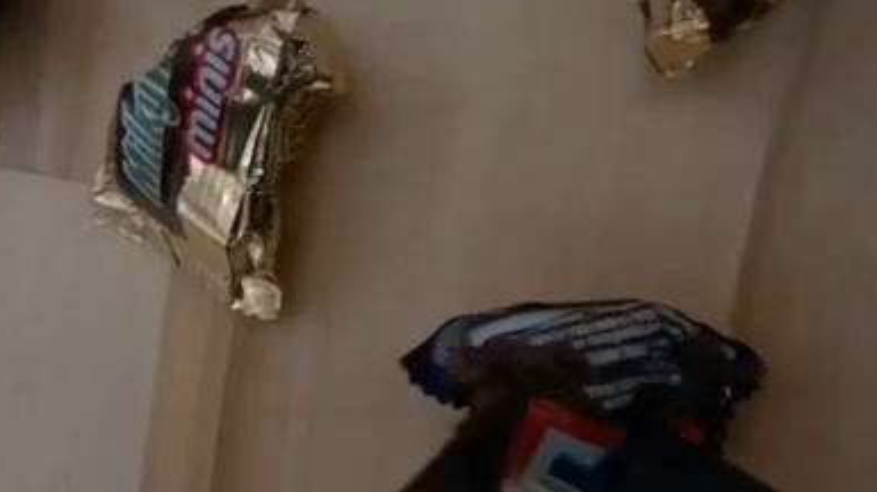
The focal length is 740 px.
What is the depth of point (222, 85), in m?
0.10
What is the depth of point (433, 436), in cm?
12.0
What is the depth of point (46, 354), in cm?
13.2
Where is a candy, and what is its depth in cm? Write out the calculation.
Location: (219, 110)
Edge pixels: (118, 98), (300, 148)
Size in the image = √((300 - 118)² + (148 - 98)²) = 189 px
True size ≈ 2.7 cm
Distance from the camera = focal length × true size / size in the image = 740 × 2.7 / 189 = 10.6 cm
